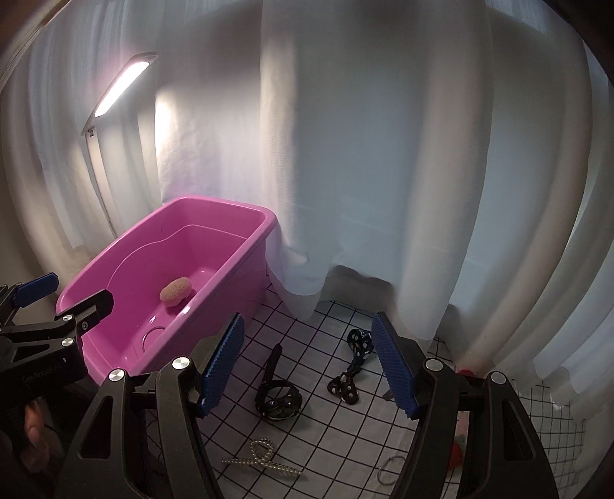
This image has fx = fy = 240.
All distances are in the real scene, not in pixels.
| point-to-point distance pixel (149, 377)–pixel (276, 116) | 272 mm |
| pixel (213, 359) camera distance | 79 mm |
| closer to viewer pixel (149, 377) vs pixel (292, 400) | pixel (149, 377) |
| pixel (128, 139) depth value | 413 mm |
